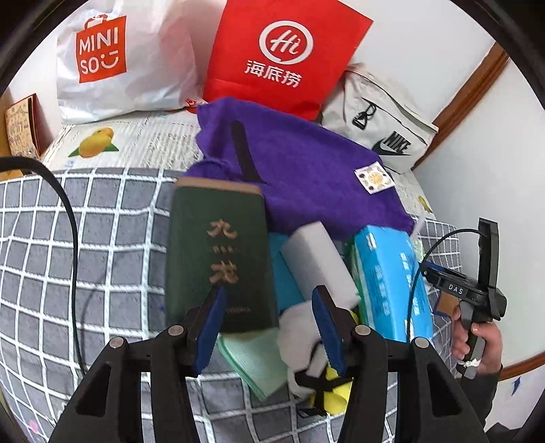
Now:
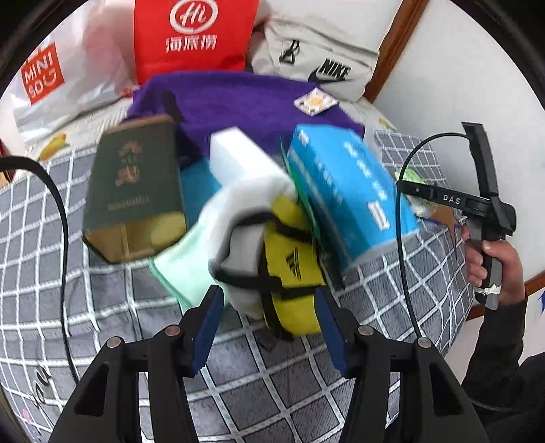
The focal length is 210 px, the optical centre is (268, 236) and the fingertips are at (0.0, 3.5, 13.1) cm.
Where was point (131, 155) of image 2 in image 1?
[224, 242]
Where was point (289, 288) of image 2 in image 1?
[331, 380]
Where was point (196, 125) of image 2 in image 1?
[277, 197]
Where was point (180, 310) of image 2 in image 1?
[241, 385]
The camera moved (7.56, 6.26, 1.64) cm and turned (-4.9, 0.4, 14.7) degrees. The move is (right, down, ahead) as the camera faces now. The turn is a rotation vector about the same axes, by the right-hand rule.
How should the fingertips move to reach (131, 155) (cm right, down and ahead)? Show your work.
Same point in image 1: (224, 242)
Lens distortion: too large to triangulate
Depth by eye ≈ 13.0 cm
Right of the camera ≈ -10.8 cm
Down from the camera ≈ -6.4 cm
Offset = (right, down, depth) - fingertips = (-10.8, -6.4, 13.0) - (0.0, 3.5, 13.1) = (-10.8, -9.9, -0.1) cm
Is that point where the fingertips would close? no
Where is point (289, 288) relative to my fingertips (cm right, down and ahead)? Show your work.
Same point in image 1: (331, 380)
Lens distortion: too large to triangulate
Depth by eye ≈ 14.3 cm
Right of the camera = (x - centre x) × depth / focal length = (289 - 268) × 14.3 / 210 = 1.4 cm
Down from the camera = (y - centre y) × depth / focal length = (288 - 236) × 14.3 / 210 = 3.5 cm
Offset = (right, down, depth) - fingertips = (1.4, 3.5, 14.3) - (0.0, 3.5, 13.1) = (1.4, 0.0, 1.2) cm
Is that point where the fingertips would close? maybe
